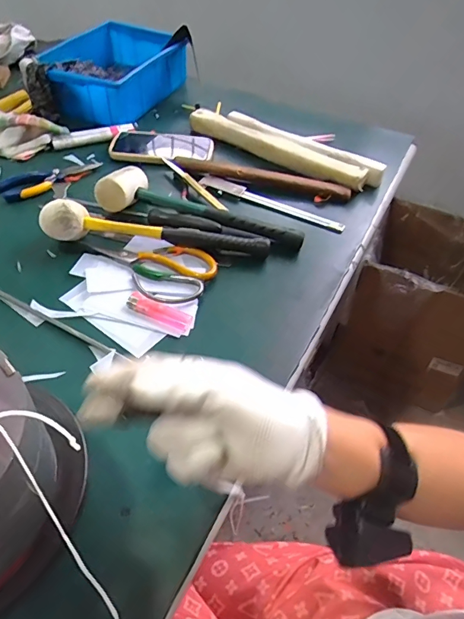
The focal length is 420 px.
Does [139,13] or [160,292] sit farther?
[139,13]

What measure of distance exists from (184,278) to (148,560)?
0.30 meters

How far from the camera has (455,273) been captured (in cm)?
139.1

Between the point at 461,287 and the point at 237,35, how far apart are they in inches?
45.71

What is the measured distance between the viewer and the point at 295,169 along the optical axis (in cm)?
71.8

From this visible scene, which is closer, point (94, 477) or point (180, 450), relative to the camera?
point (180, 450)

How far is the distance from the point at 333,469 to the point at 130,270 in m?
0.34

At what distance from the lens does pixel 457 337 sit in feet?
3.61

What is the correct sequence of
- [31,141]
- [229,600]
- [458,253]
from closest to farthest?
1. [229,600]
2. [31,141]
3. [458,253]

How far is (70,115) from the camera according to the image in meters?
0.78

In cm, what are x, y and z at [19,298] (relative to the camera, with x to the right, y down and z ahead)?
(-24.7, -1.3, 48.6)

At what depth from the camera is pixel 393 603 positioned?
0.41m

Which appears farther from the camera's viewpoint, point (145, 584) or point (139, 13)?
point (139, 13)

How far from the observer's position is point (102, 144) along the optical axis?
0.71 metres

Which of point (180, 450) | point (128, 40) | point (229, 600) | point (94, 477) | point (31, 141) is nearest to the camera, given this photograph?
point (180, 450)

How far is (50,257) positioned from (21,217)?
104 millimetres

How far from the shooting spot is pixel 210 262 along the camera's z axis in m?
0.53

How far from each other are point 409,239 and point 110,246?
3.511ft

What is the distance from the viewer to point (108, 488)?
352 millimetres

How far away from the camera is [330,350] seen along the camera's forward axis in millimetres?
1196

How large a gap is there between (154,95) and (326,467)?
0.80 metres

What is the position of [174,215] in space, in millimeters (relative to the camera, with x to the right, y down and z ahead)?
(-80, -129, 578)

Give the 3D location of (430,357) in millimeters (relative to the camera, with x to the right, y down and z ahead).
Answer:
(554, 133, 1168)
